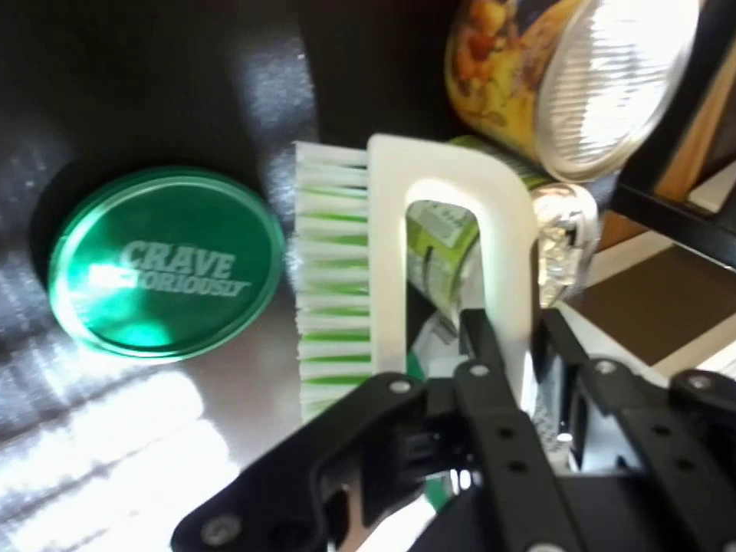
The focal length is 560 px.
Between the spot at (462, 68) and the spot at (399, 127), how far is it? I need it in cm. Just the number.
3.9
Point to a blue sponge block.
not in the image
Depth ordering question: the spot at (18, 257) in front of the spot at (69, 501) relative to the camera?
yes
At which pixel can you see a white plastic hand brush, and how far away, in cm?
(388, 269), 15.1 centimetres
